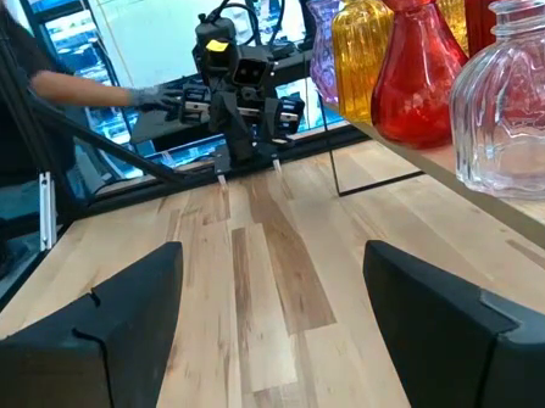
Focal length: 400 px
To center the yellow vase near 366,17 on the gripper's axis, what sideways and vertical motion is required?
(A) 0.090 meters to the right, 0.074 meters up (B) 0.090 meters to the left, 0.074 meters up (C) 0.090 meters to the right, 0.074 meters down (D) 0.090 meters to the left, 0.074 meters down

A

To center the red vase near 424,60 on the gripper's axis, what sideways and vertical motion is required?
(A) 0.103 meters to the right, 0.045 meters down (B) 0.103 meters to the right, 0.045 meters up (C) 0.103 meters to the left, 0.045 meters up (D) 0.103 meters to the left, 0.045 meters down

B

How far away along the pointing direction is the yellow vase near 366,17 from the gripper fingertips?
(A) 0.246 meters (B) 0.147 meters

A

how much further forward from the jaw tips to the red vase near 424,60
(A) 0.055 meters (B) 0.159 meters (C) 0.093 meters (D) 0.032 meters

B

